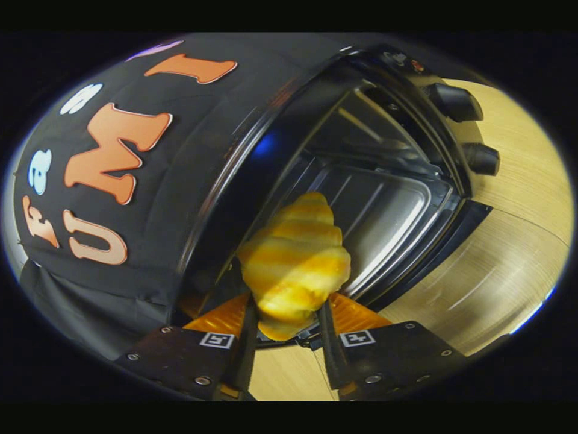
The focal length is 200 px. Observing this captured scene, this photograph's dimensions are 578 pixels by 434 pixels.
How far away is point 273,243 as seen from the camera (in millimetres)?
113

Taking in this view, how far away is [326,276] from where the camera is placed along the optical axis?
108mm

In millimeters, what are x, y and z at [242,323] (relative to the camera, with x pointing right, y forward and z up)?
(-24, 87, -64)

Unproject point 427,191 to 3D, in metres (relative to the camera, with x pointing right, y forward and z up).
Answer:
(0.102, 0.118, 0.023)

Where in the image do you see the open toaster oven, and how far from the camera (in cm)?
[379,181], 15.7 cm

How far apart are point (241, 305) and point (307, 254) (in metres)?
0.056

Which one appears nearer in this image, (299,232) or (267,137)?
(267,137)

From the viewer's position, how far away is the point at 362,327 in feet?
0.251

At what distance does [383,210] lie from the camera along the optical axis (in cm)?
14.5

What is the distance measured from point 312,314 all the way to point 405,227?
9.5cm

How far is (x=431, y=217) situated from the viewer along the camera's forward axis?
0.382 feet

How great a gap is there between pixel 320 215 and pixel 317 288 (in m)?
0.053

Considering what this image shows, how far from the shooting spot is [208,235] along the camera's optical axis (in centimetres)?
7.7

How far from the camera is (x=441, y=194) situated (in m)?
0.111

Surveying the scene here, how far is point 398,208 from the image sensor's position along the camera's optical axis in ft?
0.441

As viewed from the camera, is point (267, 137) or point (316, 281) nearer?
point (267, 137)

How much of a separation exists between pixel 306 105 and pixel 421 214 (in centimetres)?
11.5

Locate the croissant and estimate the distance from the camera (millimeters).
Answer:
(294, 264), 107 millimeters

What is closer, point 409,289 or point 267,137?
point 267,137
